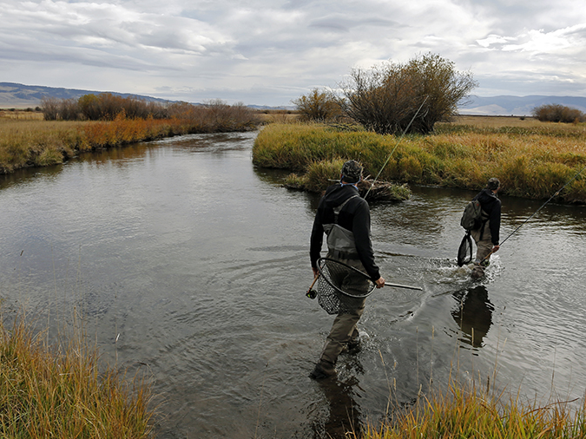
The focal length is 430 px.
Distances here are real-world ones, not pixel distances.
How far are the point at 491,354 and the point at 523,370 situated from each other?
0.49m

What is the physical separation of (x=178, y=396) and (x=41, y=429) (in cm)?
210

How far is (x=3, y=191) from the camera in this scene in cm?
1878

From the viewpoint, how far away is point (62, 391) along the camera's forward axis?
13.1 ft

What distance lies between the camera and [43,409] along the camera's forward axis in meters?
3.57

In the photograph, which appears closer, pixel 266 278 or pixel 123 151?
pixel 266 278

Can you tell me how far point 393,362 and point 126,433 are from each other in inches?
148

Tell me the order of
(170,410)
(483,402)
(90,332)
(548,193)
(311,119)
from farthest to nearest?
(311,119) > (548,193) > (90,332) > (170,410) > (483,402)

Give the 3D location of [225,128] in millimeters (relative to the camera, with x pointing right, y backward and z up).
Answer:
(-9312, -60703, 12650)

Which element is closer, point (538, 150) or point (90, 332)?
point (90, 332)

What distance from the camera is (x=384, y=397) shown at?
5.38m

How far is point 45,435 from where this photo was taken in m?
3.33

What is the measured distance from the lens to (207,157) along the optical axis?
31137 mm

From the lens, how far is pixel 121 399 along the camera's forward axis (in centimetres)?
410

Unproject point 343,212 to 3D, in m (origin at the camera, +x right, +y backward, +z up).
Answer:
(0.63, -5.26, 0.08)

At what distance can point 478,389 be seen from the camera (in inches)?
206

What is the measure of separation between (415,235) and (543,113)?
263ft

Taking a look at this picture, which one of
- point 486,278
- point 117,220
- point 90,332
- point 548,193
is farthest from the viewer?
point 548,193

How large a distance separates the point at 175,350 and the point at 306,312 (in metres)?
2.37

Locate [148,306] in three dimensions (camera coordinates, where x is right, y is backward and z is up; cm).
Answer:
(-261, -795, -159)

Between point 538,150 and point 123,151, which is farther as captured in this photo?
point 123,151

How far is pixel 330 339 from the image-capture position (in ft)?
18.5

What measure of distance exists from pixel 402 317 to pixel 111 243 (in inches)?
318
